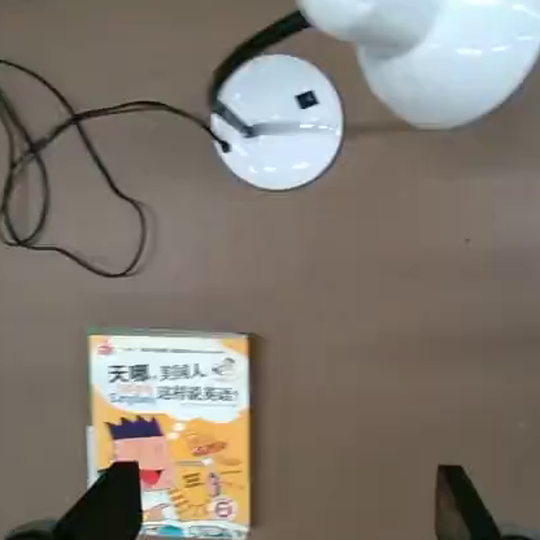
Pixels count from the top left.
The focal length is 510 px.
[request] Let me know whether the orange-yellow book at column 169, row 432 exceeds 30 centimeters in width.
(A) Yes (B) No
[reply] (B) No
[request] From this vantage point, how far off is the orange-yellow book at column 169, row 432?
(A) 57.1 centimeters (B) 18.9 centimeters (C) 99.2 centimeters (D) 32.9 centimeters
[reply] (A) 57.1 centimeters
